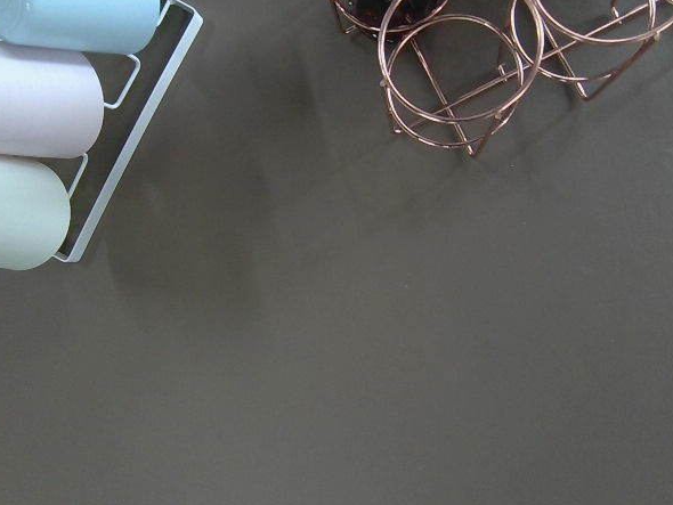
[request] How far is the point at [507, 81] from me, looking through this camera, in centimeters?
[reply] 39.5 cm
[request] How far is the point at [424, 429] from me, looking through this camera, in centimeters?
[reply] 39.9 cm
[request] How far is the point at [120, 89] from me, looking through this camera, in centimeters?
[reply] 43.4 cm
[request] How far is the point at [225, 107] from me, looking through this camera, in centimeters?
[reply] 42.6 cm
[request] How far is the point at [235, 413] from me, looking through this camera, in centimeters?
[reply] 41.9 cm
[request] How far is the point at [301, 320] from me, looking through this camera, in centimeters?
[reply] 41.3 cm
